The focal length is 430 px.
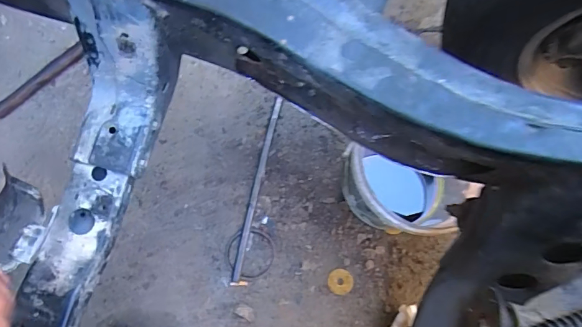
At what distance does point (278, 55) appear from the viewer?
515 millimetres

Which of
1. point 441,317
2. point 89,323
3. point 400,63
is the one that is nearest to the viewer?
point 400,63

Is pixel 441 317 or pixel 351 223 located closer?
pixel 441 317

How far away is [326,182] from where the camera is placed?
1033 mm

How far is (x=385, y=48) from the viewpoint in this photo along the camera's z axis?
19.71 inches

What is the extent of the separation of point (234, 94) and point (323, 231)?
15.83 inches

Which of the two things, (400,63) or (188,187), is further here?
(188,187)

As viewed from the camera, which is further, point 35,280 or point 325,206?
point 325,206

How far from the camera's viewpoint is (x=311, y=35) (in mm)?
505

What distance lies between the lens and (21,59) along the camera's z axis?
1.069 m

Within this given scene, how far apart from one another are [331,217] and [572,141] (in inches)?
24.61

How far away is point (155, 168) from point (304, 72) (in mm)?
631

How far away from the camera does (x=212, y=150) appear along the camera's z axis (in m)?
1.038

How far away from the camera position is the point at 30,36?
1.065 m

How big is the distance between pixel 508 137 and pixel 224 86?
2.504ft

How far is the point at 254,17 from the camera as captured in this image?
0.510 m

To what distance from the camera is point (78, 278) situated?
0.597 metres

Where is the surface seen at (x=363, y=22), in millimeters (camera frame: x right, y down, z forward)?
(87, -169, 509)

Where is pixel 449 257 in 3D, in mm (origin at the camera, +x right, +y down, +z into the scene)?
(242, 144, 649)

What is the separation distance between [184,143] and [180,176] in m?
0.080

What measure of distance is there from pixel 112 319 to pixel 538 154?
2.976 ft

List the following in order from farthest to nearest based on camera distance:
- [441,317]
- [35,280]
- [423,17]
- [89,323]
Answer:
1. [423,17]
2. [89,323]
3. [441,317]
4. [35,280]

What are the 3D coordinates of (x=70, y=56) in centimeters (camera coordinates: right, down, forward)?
(-54.8, -26.5, 105.7)
